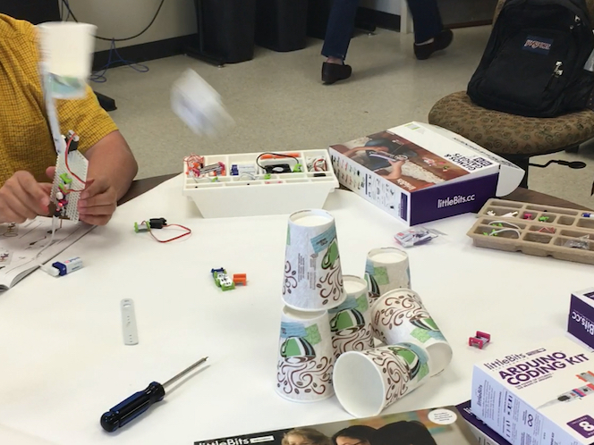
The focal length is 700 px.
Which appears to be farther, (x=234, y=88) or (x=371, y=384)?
(x=234, y=88)

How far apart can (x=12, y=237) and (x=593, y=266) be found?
41.0 inches

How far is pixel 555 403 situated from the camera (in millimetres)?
730

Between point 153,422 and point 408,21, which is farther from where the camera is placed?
point 408,21

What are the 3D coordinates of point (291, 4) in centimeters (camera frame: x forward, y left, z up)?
(449, 4, 141)

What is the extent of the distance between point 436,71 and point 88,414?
3.63m

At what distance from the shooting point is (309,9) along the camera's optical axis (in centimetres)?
496

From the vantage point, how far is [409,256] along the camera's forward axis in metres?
1.22

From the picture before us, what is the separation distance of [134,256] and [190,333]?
0.93 feet

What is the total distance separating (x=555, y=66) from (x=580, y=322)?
1484 mm

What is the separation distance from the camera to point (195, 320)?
3.50 ft

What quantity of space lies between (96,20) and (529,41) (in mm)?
2893

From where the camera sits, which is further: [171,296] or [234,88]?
[234,88]

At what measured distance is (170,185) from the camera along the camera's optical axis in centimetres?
154

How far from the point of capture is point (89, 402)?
35.4 inches

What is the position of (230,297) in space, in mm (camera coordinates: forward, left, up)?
(1124, 107, -120)

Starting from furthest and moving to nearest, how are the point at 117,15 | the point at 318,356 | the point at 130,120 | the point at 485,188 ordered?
the point at 117,15, the point at 130,120, the point at 485,188, the point at 318,356

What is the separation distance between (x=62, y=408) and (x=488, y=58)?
6.43 feet

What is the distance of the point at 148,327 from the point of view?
3.45 ft

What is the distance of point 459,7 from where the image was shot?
5.02 m

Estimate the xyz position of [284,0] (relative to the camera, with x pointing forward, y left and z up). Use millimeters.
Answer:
(4445, 83, 1416)

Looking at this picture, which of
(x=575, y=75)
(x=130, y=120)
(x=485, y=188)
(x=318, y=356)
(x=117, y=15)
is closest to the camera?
(x=318, y=356)

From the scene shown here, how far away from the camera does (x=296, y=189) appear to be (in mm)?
1383
